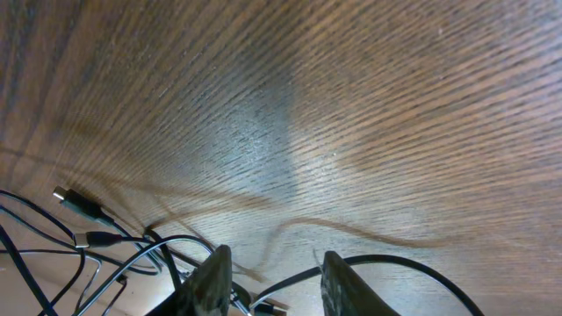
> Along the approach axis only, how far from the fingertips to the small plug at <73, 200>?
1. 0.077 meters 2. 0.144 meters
1.
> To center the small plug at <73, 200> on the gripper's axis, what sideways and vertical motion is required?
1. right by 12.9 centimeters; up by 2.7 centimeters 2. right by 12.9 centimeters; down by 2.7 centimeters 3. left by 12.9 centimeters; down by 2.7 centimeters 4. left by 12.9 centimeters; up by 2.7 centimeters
3.
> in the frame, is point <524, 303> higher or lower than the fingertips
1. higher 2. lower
2.
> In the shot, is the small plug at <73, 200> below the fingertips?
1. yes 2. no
2.
